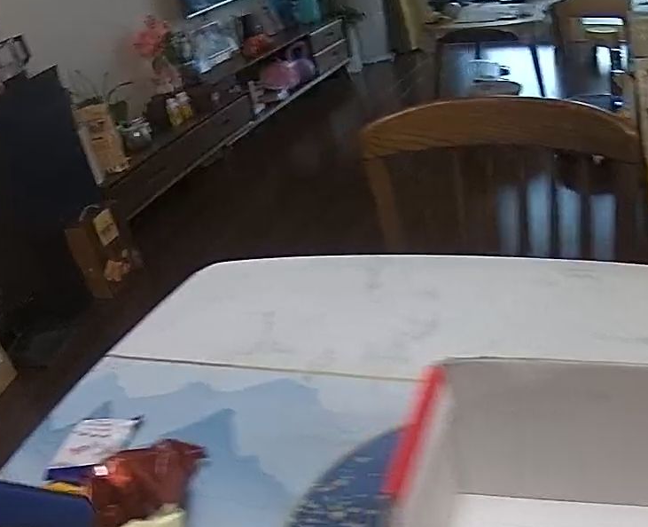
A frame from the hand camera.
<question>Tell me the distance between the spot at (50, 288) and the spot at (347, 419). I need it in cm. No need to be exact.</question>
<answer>216</answer>
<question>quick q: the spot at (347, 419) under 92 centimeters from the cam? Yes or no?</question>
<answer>Yes.</answer>
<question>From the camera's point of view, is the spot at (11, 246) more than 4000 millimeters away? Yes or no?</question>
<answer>No.</answer>
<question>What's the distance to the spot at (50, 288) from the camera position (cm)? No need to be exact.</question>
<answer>238</answer>
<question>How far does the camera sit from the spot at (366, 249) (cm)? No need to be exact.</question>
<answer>234</answer>
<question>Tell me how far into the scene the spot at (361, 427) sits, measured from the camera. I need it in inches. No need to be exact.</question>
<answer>19</answer>
